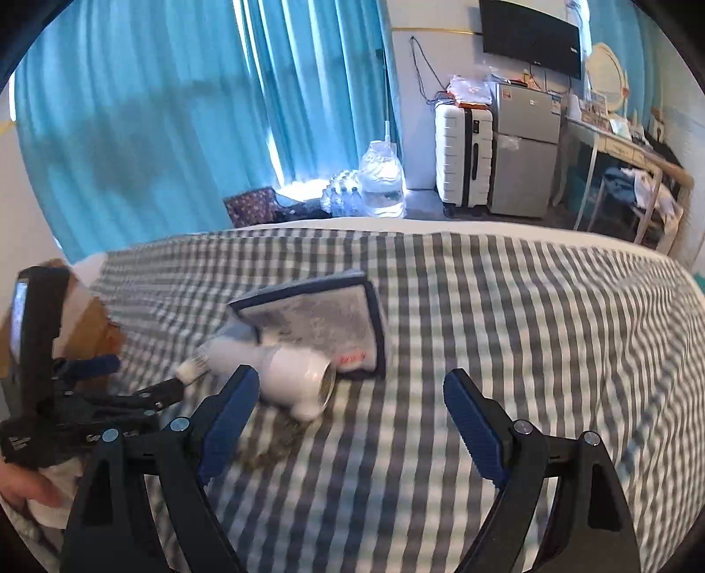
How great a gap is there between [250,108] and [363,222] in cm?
181.8

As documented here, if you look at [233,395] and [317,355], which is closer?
[233,395]

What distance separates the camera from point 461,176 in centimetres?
133.7

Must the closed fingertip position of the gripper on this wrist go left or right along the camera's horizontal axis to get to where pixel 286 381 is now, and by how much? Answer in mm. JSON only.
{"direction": "left", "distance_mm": 48}

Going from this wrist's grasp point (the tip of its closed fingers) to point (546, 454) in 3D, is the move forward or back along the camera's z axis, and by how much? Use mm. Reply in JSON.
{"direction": "back", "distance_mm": 76}

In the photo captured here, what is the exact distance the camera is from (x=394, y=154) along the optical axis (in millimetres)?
1293

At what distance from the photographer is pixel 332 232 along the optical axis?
0.31m

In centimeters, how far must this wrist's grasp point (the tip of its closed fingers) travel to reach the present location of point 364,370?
8.4

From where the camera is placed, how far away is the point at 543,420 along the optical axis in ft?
0.52

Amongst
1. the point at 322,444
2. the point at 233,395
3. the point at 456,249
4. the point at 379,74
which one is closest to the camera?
the point at 233,395

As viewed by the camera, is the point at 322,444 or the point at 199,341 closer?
the point at 322,444

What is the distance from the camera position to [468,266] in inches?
9.79

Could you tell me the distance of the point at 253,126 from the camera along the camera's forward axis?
1.54m

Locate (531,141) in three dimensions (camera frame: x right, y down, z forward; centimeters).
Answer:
(98.2, -84.9, 107.2)

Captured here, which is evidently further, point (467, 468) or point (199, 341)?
point (199, 341)

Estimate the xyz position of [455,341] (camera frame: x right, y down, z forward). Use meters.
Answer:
(0.087, 0.039, 0.217)

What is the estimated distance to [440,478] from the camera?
151mm

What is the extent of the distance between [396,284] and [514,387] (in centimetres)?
14.6

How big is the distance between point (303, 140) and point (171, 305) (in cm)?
192.1

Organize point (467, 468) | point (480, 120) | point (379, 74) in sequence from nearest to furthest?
point (467, 468) < point (480, 120) < point (379, 74)

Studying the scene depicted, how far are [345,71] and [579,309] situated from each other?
76.58 inches

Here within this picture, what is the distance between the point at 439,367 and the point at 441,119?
149.1cm

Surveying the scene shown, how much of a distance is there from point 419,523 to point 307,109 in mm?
2145

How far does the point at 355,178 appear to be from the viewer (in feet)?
5.02

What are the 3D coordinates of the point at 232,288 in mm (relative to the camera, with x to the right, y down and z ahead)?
(-147, -9, 309)

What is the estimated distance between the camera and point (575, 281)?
0.689 feet

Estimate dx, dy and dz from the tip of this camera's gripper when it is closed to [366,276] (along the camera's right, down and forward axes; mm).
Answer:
(8, -50, 55)
